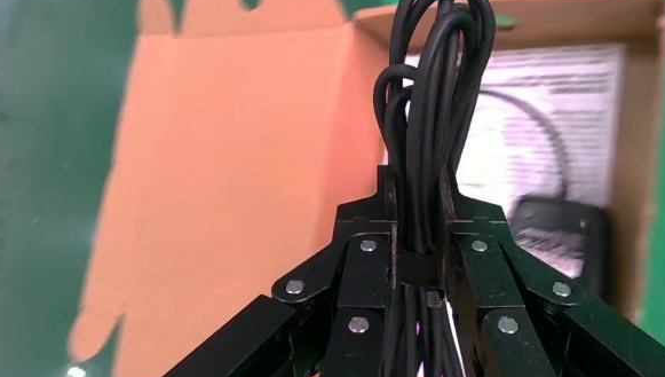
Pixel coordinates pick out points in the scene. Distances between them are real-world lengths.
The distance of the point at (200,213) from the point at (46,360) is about 392 millimetres.
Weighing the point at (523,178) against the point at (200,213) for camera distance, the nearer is the point at (523,178).
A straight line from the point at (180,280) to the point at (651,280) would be 291 millimetres long.
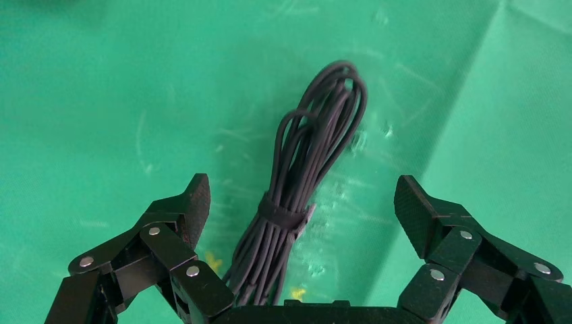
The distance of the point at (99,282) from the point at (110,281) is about 9 millimetres.
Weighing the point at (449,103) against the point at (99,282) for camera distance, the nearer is the point at (99,282).
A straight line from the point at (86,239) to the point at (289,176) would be 146 millimetres long.
